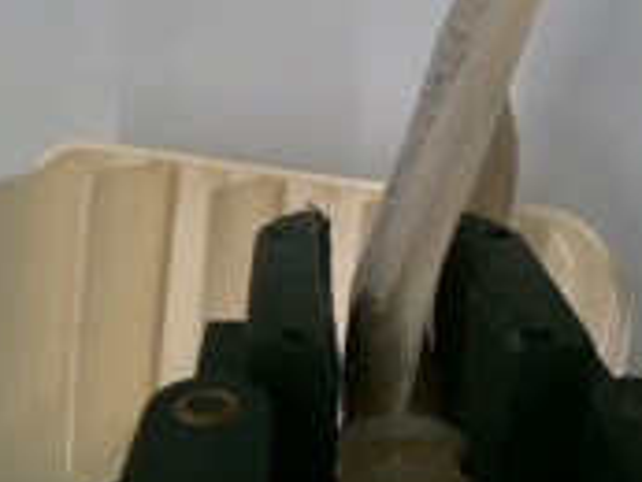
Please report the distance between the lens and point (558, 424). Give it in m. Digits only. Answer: 0.079
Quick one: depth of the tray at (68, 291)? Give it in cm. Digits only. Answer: 35.0
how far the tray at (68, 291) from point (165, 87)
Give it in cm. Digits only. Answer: 10.1
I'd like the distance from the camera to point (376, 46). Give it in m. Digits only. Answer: 0.333
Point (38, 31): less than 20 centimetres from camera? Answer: no
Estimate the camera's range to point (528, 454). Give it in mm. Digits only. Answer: 79
